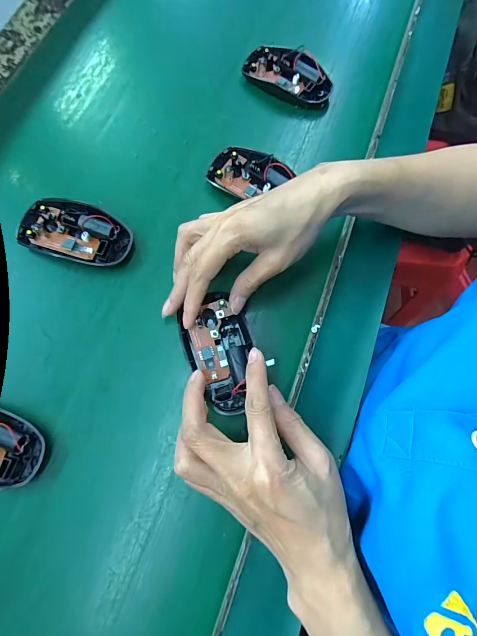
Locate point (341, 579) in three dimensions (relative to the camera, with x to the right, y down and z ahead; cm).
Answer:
(6.3, 16.0, 21.1)

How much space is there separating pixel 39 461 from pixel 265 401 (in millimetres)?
190

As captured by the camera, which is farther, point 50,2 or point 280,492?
point 50,2

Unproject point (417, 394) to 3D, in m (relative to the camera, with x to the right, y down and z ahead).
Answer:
(0.104, 0.044, 0.200)

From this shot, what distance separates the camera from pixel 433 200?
28.2 centimetres

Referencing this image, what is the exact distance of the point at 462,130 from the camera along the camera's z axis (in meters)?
0.751

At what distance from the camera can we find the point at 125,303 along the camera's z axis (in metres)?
0.321

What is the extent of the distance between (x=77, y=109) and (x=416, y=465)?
465mm

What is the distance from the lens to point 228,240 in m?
0.256

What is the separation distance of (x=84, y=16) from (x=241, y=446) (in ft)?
1.796

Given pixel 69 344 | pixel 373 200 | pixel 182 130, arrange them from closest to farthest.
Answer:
1. pixel 373 200
2. pixel 69 344
3. pixel 182 130

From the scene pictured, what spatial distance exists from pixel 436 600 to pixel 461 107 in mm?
886

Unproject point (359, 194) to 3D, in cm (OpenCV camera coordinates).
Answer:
(9.2, -9.4, 26.3)

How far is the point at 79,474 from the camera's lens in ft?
0.908

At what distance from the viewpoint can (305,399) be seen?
303 mm

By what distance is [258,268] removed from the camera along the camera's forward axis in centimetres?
27.9

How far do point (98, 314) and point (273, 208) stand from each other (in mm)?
183

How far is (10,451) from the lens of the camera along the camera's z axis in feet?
0.879

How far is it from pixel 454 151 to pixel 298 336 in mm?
208

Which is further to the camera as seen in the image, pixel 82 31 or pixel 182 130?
pixel 82 31

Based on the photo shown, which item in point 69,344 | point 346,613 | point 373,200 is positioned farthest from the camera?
point 69,344

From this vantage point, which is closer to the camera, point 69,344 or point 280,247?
point 280,247

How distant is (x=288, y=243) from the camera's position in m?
0.264
